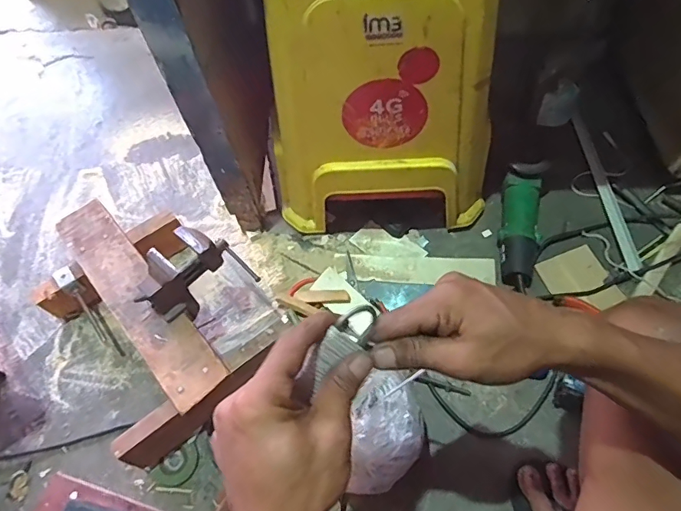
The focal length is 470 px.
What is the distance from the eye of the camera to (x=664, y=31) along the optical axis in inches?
30.03

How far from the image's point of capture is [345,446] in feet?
0.907

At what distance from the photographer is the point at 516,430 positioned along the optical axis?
0.693 metres

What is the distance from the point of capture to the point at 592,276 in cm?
79.4

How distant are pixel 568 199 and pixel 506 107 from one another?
1.360 ft

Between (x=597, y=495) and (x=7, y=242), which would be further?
(x=7, y=242)

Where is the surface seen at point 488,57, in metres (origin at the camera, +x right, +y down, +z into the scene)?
(0.193, -0.257, 0.606)

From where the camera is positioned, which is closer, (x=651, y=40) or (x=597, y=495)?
(x=597, y=495)

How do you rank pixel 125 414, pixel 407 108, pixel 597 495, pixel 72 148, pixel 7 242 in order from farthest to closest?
pixel 72 148
pixel 7 242
pixel 125 414
pixel 407 108
pixel 597 495

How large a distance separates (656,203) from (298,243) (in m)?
0.680

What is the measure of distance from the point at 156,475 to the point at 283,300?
0.316 m

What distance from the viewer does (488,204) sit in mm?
911

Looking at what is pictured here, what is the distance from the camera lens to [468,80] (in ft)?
2.024

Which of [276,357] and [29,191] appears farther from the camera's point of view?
[29,191]

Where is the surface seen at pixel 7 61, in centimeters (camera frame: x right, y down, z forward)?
(-77.4, -45.2, 114.7)

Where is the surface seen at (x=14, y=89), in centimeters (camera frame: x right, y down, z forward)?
(-73.4, -37.5, 110.8)

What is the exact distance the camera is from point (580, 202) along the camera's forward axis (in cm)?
86.7

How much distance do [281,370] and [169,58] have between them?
452mm

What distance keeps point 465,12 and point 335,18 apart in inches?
5.86

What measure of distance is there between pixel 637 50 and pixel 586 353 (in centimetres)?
78.6

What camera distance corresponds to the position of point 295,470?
10.28 inches

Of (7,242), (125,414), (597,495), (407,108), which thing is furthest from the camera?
(7,242)

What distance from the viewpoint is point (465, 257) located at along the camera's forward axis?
32.45 inches
